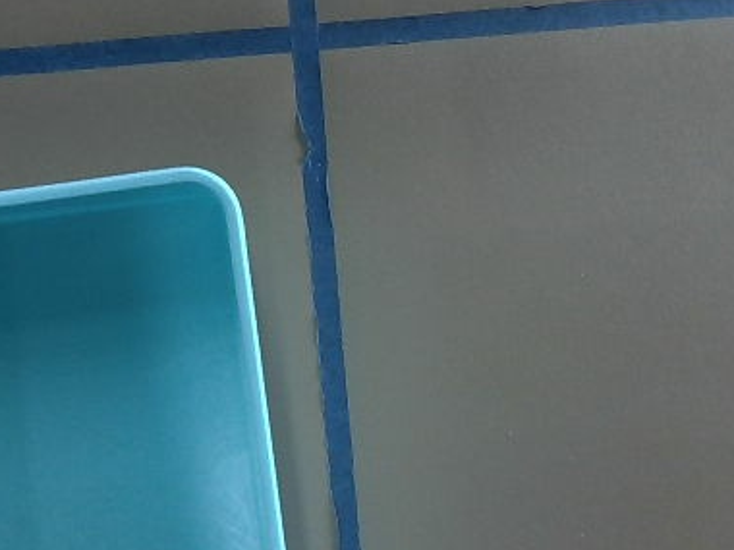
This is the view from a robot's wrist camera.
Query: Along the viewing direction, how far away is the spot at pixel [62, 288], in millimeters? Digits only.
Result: 341
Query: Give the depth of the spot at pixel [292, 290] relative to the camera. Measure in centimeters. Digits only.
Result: 35.1
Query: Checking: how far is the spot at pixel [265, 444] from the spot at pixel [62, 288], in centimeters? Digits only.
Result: 9.9
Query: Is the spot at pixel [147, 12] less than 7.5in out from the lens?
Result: No
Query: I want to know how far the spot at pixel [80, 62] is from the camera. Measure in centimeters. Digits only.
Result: 33.5
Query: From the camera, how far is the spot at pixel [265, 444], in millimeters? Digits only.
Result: 356
